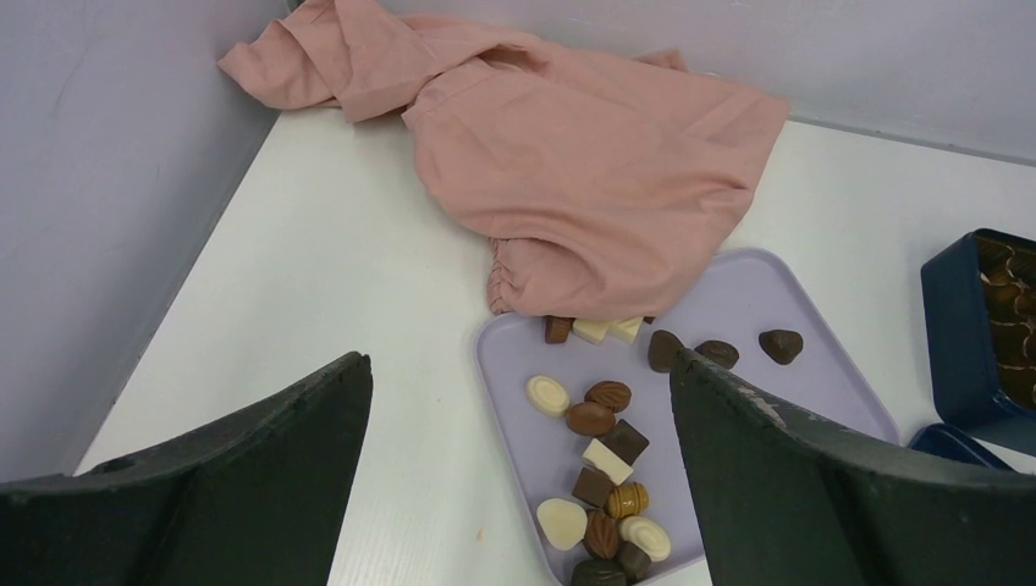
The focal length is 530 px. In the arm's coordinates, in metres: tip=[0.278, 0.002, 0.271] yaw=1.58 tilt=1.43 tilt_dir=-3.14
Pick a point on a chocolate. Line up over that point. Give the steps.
Chocolate: at (778, 341)
Where the gripper would land: (492, 511)
Error right in the image ≈ 0.238 m
Error up in the image ≈ 0.135 m
Image right, in the arm's axes = (cos(yaw), sin(yaw)) = (cos(1.58), sin(1.58)) = (-0.009, 1.000)
Image up, in the arm's axes = (-sin(yaw), cos(yaw)) = (-1.000, -0.009)
Move = error right · image right + error up · image up = 0.238 · (-0.009, 1.000) + 0.135 · (-1.000, -0.009) = (-0.137, 0.237) m
Goal = tip + move = (0.278, 0.002) + (-0.137, 0.237) = (0.141, 0.239) m
Length of the move = √((-0.137)² + 0.237²) = 0.274 m
Lined up already (within 0.02 m)? 0.274 ≥ 0.02, so no
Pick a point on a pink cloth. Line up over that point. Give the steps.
Pink cloth: at (591, 153)
Where the gripper would land: (492, 511)
Error right in the image ≈ 0.081 m
Error up in the image ≈ 0.301 m
Image right, in the arm's axes = (cos(yaw), sin(yaw)) = (cos(1.58), sin(1.58)) = (-0.009, 1.000)
Image up, in the arm's axes = (-sin(yaw), cos(yaw)) = (-1.000, -0.009)
Move = error right · image right + error up · image up = 0.081 · (-0.009, 1.000) + 0.301 · (-1.000, -0.009) = (-0.302, 0.078) m
Goal = tip + move = (0.278, 0.002) + (-0.302, 0.078) = (-0.024, 0.080) m
Length of the move = √((-0.302)² + 0.078²) = 0.312 m
Lined up already (within 0.02 m)? 0.312 ≥ 0.02, so no
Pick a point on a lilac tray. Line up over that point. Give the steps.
Lilac tray: at (745, 299)
Where the gripper would land: (492, 511)
Error right in the image ≈ 0.226 m
Error up in the image ≈ 0.184 m
Image right, in the arm's axes = (cos(yaw), sin(yaw)) = (cos(1.58), sin(1.58)) = (-0.009, 1.000)
Image up, in the arm's axes = (-sin(yaw), cos(yaw)) = (-1.000, -0.009)
Move = error right · image right + error up · image up = 0.226 · (-0.009, 1.000) + 0.184 · (-1.000, -0.009) = (-0.186, 0.224) m
Goal = tip + move = (0.278, 0.002) + (-0.186, 0.224) = (0.092, 0.226) m
Length of the move = √((-0.186)² + 0.224²) = 0.291 m
Lined up already (within 0.02 m)? 0.291 ≥ 0.02, so no
